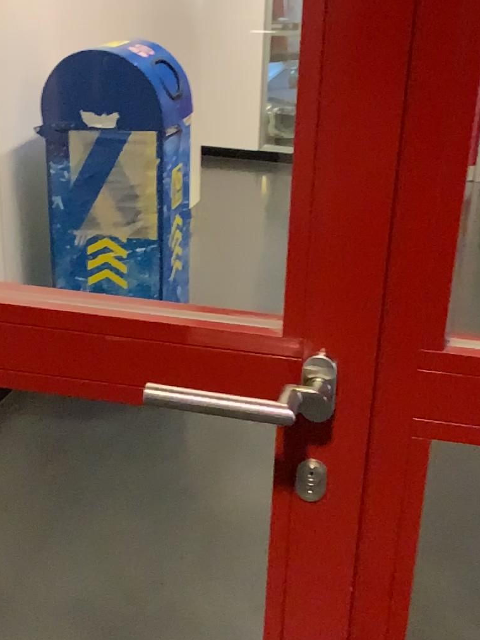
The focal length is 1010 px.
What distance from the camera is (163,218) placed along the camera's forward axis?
3185mm

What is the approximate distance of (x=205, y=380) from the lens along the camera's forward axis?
975mm

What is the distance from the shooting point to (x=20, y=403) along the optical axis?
330 cm

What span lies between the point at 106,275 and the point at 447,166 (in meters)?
2.44

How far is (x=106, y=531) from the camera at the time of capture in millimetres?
2611

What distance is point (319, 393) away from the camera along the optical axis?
37.2 inches

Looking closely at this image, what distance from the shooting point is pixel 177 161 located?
3146mm

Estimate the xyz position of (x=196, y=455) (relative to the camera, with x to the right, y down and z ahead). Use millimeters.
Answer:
(-132, 409, 3035)

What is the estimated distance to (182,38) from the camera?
4987 millimetres

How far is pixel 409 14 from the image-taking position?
2.76 ft

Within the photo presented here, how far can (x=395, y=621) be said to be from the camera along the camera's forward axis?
3.44ft

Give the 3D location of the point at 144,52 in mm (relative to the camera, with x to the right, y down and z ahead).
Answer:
(-296, -829, 3232)

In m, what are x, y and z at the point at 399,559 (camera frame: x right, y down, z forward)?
(0.16, 0.25, 1.02)
